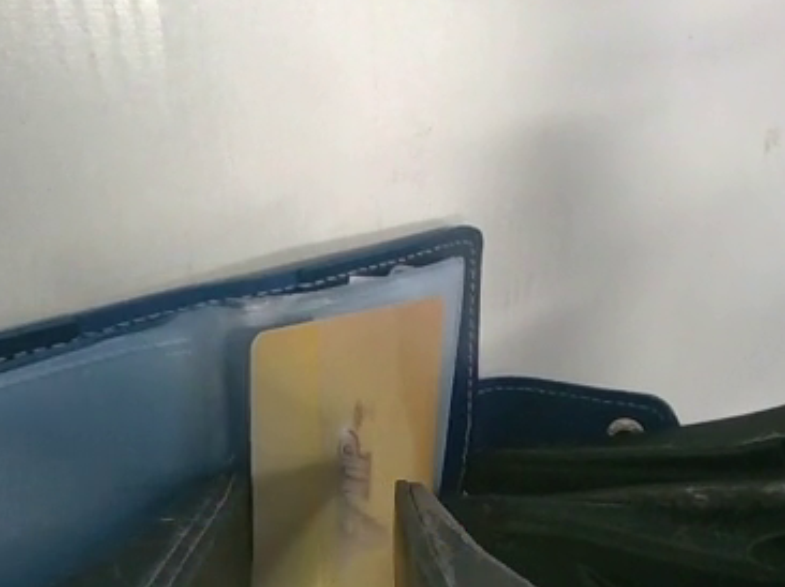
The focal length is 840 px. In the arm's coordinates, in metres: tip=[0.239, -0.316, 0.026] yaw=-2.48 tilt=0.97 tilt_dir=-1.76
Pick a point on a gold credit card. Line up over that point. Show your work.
Gold credit card: pixel (346, 498)
Where the gripper would land: (301, 471)
Error right in the picture ≈ 0.010 m
Error up in the picture ≈ -0.009 m
Picture right, in the arm's axes = (cos(yaw), sin(yaw)) = (cos(-2.48), sin(-2.48)) = (-0.789, -0.614)
Picture up, in the arm's axes = (-sin(yaw), cos(yaw)) = (0.614, -0.789)
Move = error right · picture right + error up · picture up = 0.010 · (-0.789, -0.614) + (-0.009) · (0.614, -0.789) = (-0.013, 0.001) m
Goal = tip + move = (0.239, -0.316) + (-0.013, 0.001) = (0.226, -0.315) m
Distance to move = √((-0.013)² + 0.001²) = 0.013 m
Lined up already (within 0.02 m)? 0.013 < 0.02, so yes
